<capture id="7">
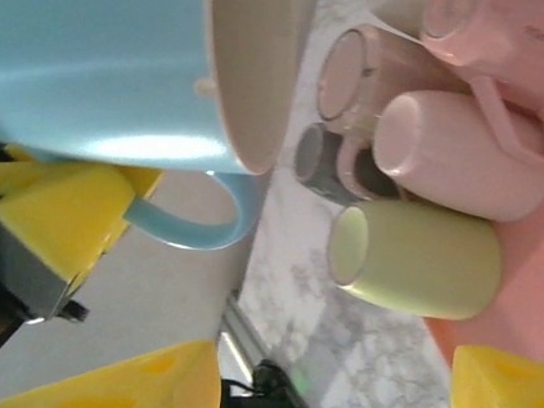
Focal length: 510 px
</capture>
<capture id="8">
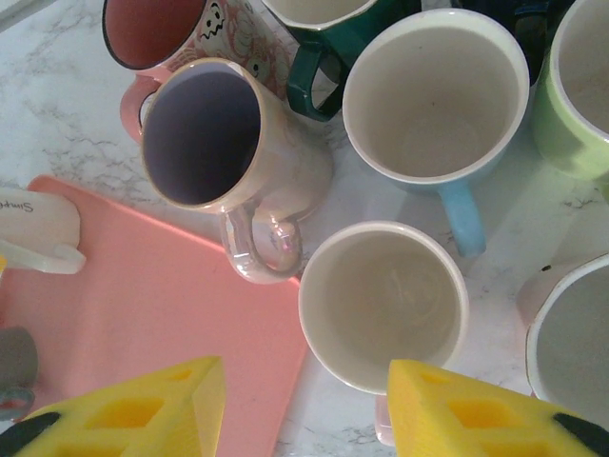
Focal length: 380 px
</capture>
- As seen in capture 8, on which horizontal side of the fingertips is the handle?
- Right
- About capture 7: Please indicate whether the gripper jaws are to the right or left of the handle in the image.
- Left
